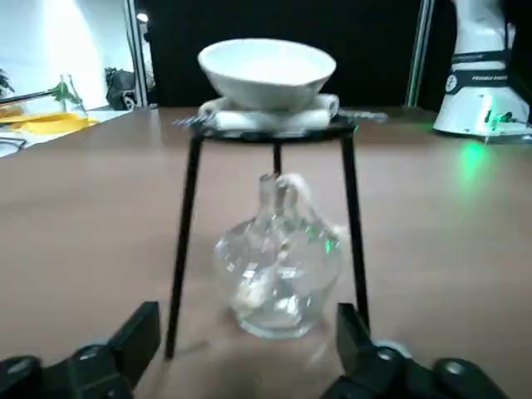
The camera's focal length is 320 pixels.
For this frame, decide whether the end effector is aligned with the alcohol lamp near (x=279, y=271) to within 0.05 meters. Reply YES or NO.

YES

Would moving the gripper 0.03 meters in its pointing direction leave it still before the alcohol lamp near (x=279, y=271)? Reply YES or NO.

NO

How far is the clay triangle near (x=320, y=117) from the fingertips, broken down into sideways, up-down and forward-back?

right 0.031 meters, up 0.089 meters and back 0.008 meters

